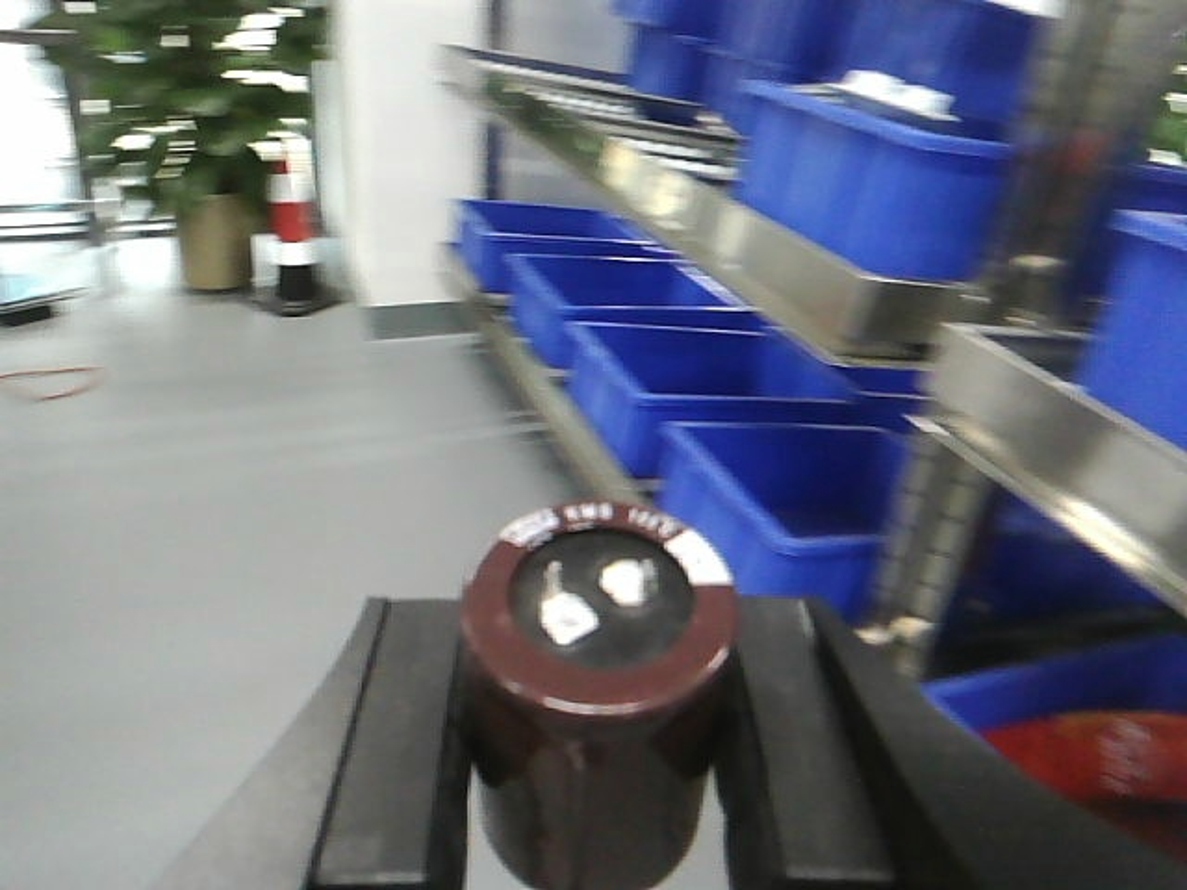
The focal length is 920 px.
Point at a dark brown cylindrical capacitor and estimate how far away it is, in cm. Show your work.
Position in the image: (599, 610)
Edge pixels: (468, 695), (720, 695)
Apparent size = 720 - 468 = 252 px
Physical size ≈ 2.8 cm
Distance = focal length * physical size / apparent size = 920 * 2.8 / 252 = 10.2 cm
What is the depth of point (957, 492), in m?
1.02
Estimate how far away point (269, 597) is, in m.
1.74
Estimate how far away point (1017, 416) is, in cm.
82.4
